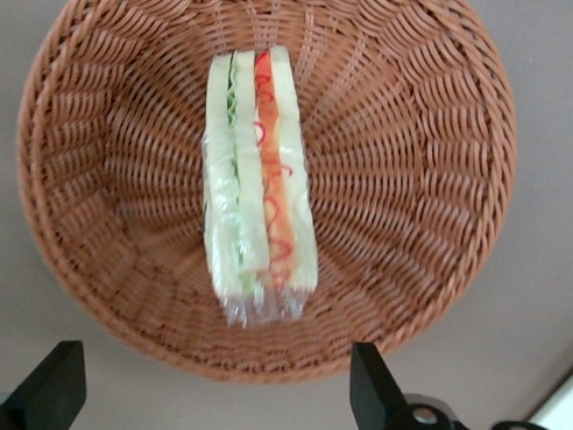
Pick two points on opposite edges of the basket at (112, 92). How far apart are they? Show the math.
Real span ≈ 28.5 cm
Edges: (18, 150), (515, 150)
Span in pixels = 515 − 18 = 497 px
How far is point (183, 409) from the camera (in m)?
0.411
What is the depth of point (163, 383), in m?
0.400
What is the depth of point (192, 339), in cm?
32.6
